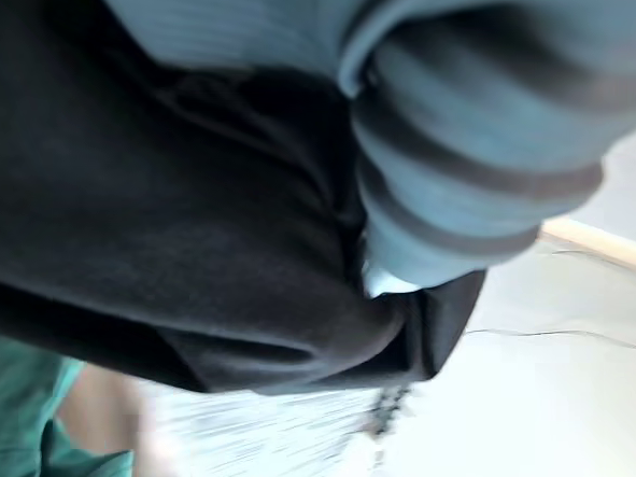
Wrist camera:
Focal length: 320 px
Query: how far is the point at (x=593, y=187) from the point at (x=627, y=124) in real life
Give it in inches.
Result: ~0.7 in.
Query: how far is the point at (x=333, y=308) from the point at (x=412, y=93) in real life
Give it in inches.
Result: ~2.5 in.
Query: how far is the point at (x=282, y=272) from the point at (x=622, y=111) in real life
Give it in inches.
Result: ~3.4 in.
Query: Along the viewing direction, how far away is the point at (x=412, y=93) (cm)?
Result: ~6.6 cm.
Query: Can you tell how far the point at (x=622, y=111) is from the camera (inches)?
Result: ~2.4 in.
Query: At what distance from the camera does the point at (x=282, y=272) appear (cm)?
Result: ~9.6 cm.
